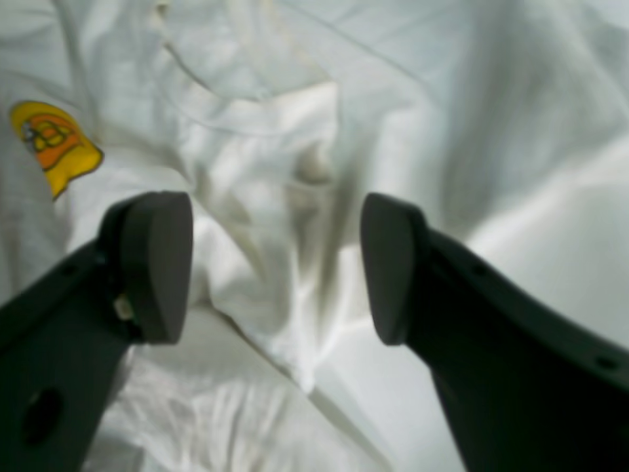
Figure out whether the surface at (457, 142) or the surface at (8, 80) is nearer the camera.

surface at (457, 142)

Not the pixel distance, the real one: how far is the surface at (291, 436) from the surface at (8, 80)? Give it in centimeters. Just the number.

30.2

How far into the scene is the surface at (484, 391), counting from the camera? Give it in centimeters. Just the number.

7.0

Distance of the surface at (196, 308) relative to the surface at (457, 142)? Give it in centimeters. Just the number.

17.0

Which one is closer to the lens, the surface at (54, 33) or the surface at (291, 436), in this image?

surface at (291, 436)

i need the depth for the surface at (301, 412)
Give it in centimeters. Just the number.

18.8

Let me know the depth of the surface at (196, 308). Give it in centimeters. Just the number.

20.8

